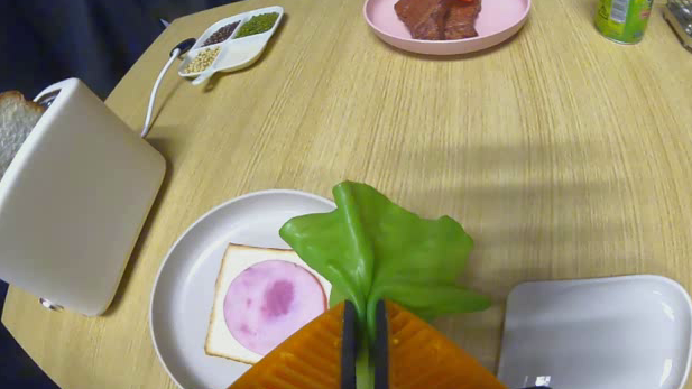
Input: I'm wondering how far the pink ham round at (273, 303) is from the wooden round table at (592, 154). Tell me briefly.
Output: 10.5 inches
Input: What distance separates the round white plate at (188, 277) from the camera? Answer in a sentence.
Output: Its depth is about 11.3 inches.
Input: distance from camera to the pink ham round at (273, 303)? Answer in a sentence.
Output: That's 8.9 inches.
